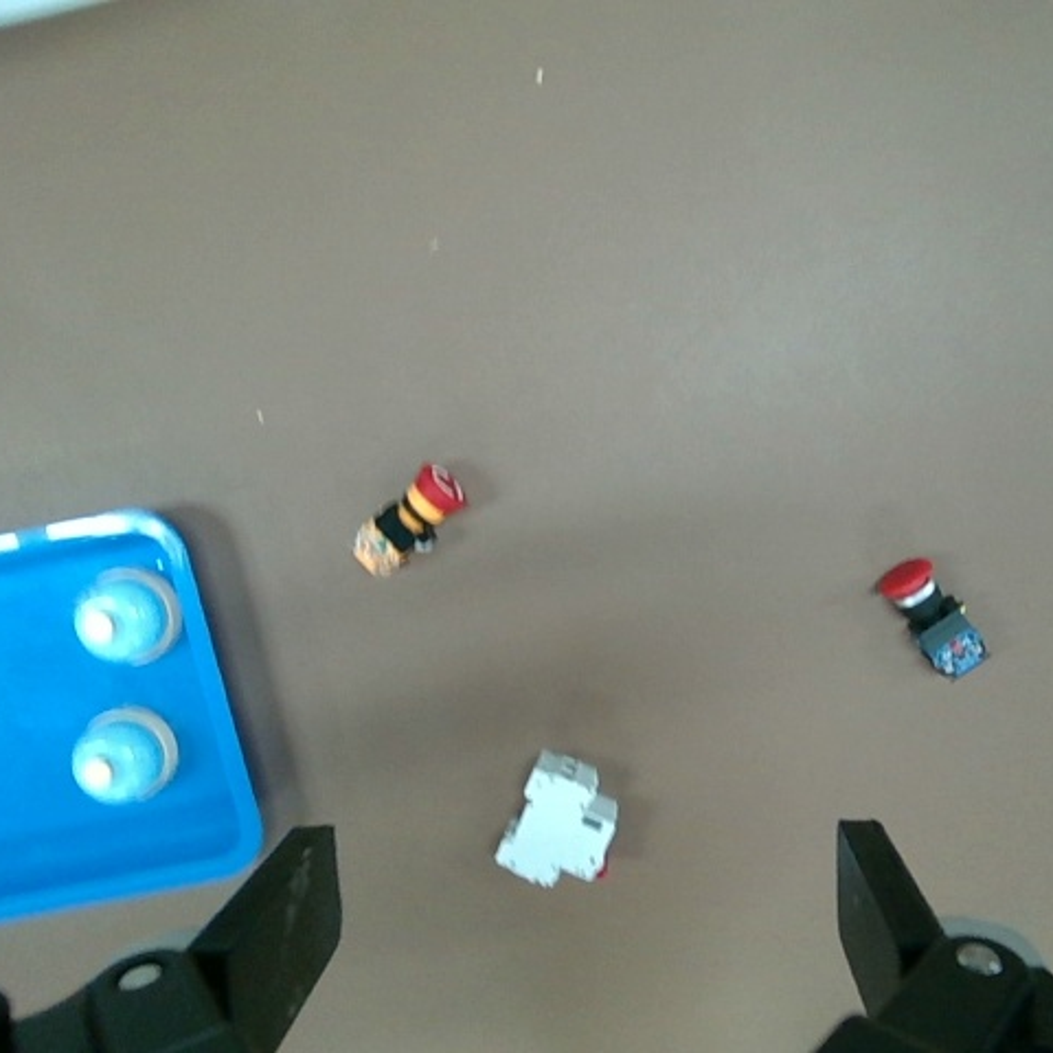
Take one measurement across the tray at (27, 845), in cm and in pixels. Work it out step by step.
Actual size ≈ 26.5 cm
Opposite edges: (34, 528), (103, 899)
Size in the image = √((103 - 34)² + (899 - 528)²) = 377 px
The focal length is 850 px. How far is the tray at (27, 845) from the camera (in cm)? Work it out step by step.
Depth = focal length · actual size / size in the image = 850 · 26.5 / 377 = 59.7 cm
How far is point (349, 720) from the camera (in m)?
0.606
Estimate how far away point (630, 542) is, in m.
0.583
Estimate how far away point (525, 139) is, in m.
0.550
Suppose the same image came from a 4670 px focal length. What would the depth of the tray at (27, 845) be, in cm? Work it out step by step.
Depth = focal length · actual size / size in the image = 4670 · 26.5 / 377 = 328.3 cm
